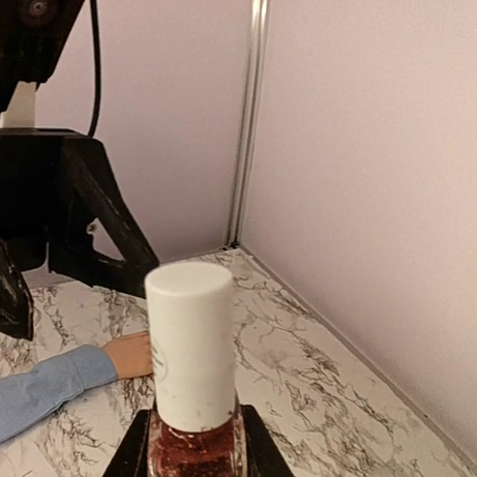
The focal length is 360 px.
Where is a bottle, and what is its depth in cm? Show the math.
Location: (196, 448)
Opposite edges: (154, 378), (234, 377)
Size in pixels = √((234 - 154)² + (378 - 377)²) = 80 px
Real size ≈ 1.5 cm
Distance = focal length · real size / size in pixels = 360 · 1.5 / 80 = 6.8 cm
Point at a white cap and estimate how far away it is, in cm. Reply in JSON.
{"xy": [189, 293], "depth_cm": 5.8}
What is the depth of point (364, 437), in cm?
44.2
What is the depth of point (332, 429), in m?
0.458
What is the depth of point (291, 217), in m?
0.762
